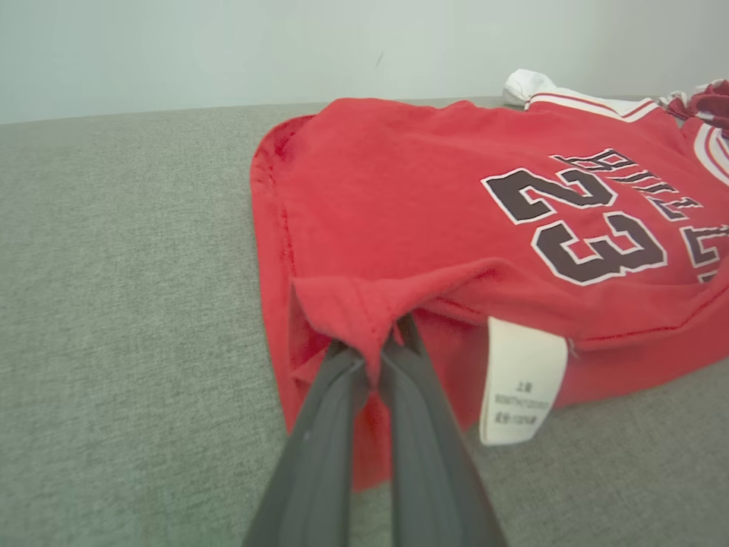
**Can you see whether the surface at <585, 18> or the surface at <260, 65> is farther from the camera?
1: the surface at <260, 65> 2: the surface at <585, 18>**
2

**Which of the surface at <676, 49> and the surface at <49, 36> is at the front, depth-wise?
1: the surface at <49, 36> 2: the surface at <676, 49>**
1

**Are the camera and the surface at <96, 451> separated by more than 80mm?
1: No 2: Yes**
2

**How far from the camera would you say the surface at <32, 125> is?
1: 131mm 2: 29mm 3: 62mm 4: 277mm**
4

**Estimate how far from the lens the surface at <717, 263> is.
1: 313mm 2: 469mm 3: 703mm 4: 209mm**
4

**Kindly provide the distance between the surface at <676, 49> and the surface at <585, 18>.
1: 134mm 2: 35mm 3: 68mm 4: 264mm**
4

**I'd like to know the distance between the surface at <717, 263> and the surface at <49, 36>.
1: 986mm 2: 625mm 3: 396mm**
2

